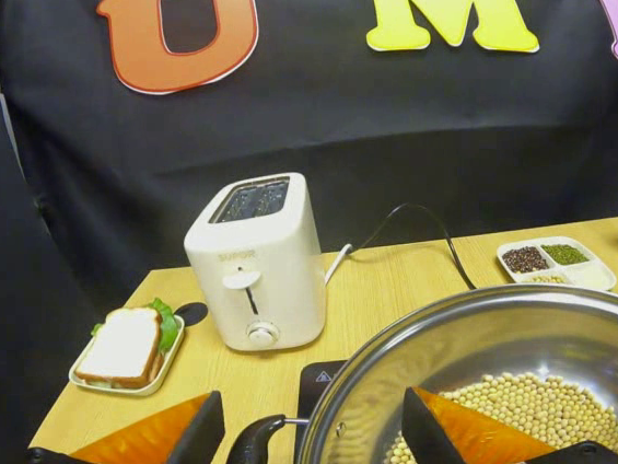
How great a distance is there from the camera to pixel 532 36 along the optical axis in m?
0.48

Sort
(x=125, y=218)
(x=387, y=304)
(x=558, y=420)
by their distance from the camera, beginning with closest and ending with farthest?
(x=558, y=420) → (x=387, y=304) → (x=125, y=218)

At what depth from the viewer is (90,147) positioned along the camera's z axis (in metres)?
0.57

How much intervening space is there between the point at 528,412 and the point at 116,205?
725mm

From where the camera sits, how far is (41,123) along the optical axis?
53.7 centimetres

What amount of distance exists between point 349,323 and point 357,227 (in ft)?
0.89

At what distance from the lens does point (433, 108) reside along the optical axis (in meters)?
0.56

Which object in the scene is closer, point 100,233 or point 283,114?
point 283,114

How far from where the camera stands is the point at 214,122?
0.56m

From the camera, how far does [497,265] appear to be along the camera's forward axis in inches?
18.52

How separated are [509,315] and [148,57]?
26.76 inches

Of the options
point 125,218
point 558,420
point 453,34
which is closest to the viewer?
point 558,420

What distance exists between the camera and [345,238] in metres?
0.65

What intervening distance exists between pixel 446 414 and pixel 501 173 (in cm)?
61.7

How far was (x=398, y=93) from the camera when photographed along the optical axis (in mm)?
549

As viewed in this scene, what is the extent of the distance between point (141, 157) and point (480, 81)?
2.105 feet

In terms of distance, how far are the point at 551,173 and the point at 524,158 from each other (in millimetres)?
84

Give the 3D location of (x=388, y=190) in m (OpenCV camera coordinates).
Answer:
(0.143, -0.085, 0.612)

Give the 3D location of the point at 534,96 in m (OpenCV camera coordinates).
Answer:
(0.439, -0.312, 0.538)

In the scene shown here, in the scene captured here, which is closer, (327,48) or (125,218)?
(327,48)

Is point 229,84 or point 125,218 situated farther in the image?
point 125,218

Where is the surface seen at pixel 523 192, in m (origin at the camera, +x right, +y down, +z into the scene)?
(0.432, -0.098, 0.609)

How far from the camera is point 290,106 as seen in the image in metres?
0.56
